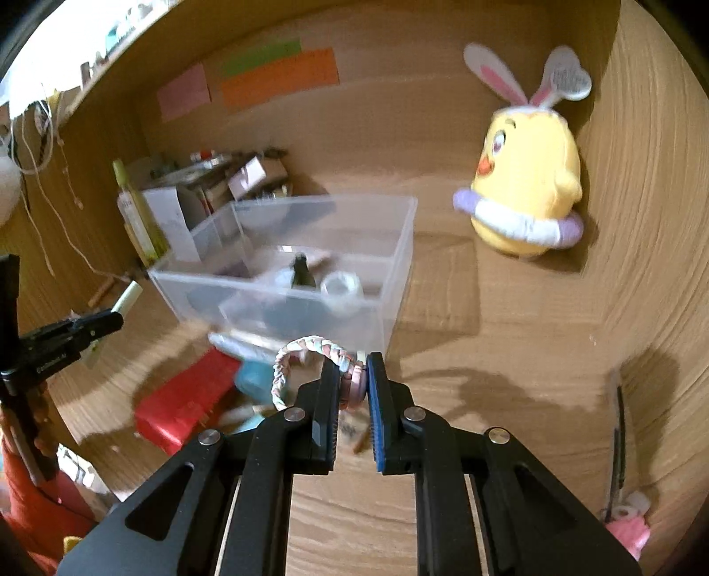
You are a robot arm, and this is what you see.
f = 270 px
What's the depth to pixel (542, 387)? 6.5 inches.
Depth estimate for pixel (231, 130), please. 15.3 inches.
Between pixel (139, 163) and pixel (231, 130), how far is it? 9.7 inches.
the depth at pixel (139, 163)? 16.1 inches.
Determine whether pixel (442, 115) is positioned farther from the camera than pixel (345, 442). Answer yes or no. Yes.
Distance of pixel (337, 354) from the lens? 4.6 inches.
